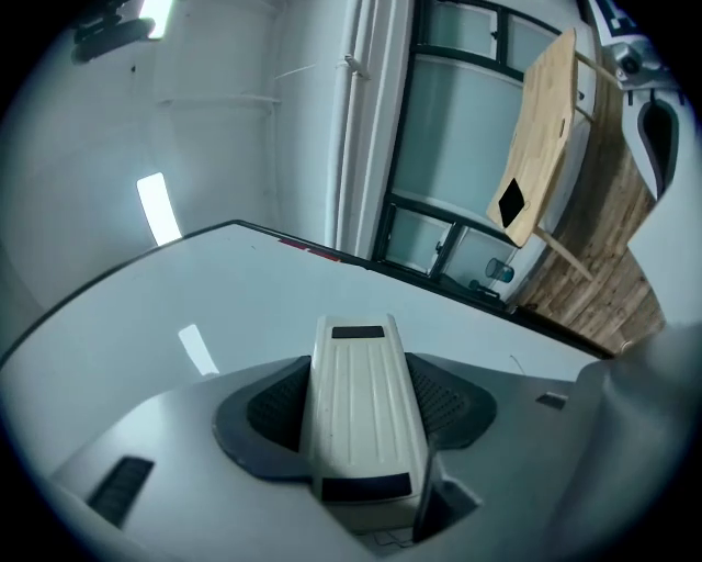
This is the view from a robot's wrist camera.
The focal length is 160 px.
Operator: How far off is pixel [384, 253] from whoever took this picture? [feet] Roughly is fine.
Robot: 7 feet
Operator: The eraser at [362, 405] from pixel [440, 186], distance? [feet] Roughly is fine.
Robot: 7 feet
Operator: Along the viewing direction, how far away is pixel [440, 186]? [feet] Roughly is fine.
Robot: 5 feet
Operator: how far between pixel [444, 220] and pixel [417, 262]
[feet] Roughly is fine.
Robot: 2 feet
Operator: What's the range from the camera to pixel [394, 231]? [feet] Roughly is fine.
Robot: 7 feet
